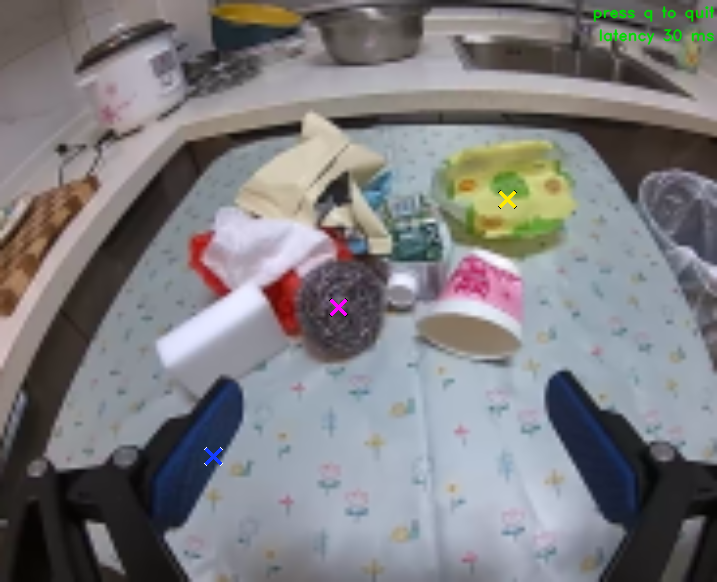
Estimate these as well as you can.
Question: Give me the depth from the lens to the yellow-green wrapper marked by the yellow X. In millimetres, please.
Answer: 352 mm

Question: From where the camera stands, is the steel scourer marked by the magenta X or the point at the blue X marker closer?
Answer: the point at the blue X marker

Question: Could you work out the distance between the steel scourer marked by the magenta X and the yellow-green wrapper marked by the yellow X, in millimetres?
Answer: 210 mm

